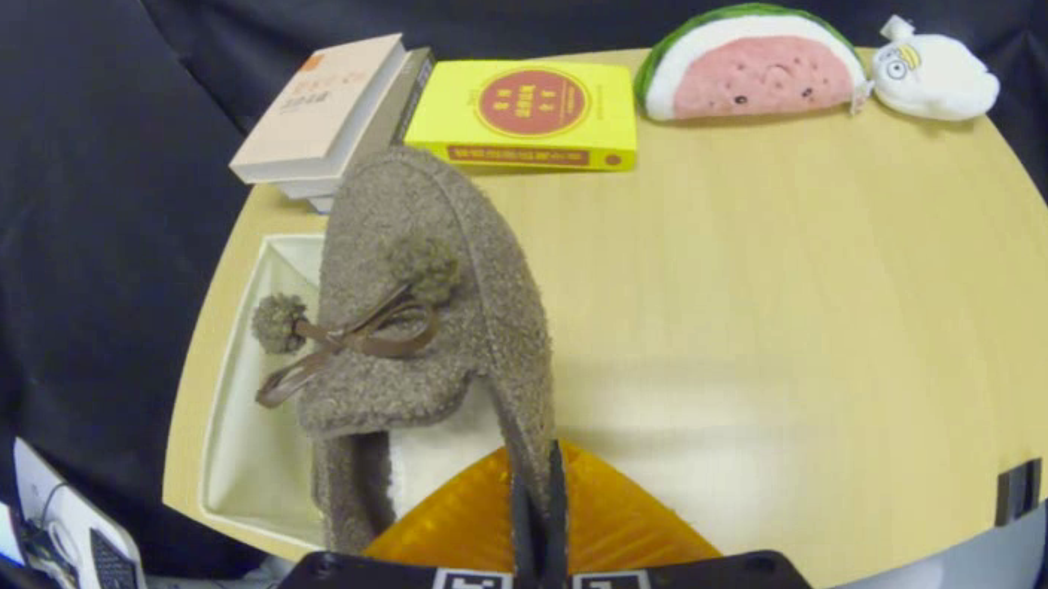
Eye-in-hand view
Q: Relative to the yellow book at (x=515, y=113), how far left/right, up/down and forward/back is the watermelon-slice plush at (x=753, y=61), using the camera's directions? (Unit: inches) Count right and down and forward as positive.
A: (+11.0, -2.7, -2.1)
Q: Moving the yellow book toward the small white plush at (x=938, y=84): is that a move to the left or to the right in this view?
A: right
